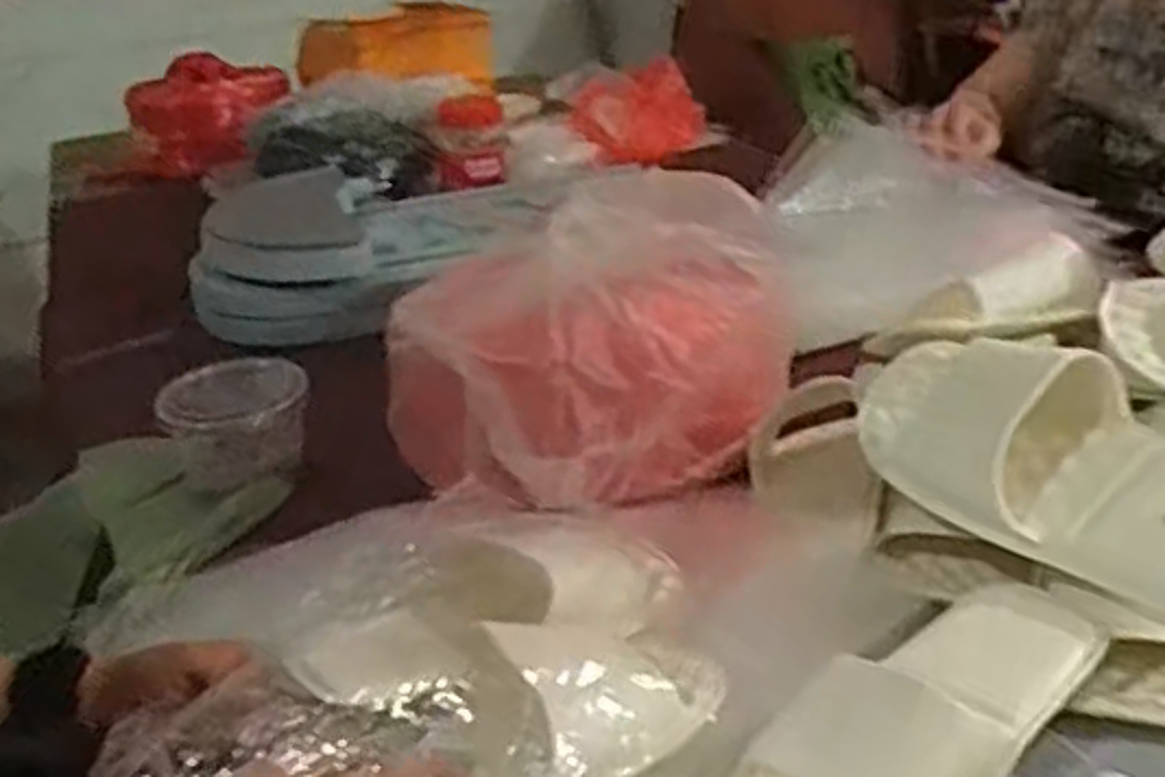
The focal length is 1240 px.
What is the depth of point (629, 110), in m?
1.75
